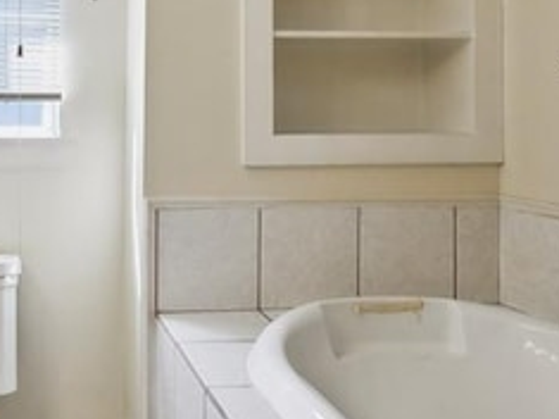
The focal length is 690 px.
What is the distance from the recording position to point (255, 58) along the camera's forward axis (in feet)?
6.30

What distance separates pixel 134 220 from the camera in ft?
6.70

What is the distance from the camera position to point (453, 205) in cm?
220

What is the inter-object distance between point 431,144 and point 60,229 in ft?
3.73

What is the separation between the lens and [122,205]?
7.17ft

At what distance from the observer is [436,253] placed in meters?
2.20

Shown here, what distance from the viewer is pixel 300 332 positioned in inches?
68.8

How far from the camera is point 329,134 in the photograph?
6.96 ft

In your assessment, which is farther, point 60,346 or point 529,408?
point 60,346

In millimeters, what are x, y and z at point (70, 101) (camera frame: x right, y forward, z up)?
(-653, 2074, 334)

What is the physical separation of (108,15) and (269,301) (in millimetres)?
987

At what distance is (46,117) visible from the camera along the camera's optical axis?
209cm

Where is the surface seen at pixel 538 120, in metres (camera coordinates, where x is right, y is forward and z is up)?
(0.68, 2.09, 0.26)

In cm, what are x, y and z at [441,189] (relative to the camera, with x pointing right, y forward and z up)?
(44, 219, 7)

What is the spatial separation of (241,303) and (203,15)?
813 mm

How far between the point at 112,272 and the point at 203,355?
2.14 ft

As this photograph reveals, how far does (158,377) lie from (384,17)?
1293 mm

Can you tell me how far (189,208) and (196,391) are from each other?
0.53m

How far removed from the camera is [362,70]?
227cm
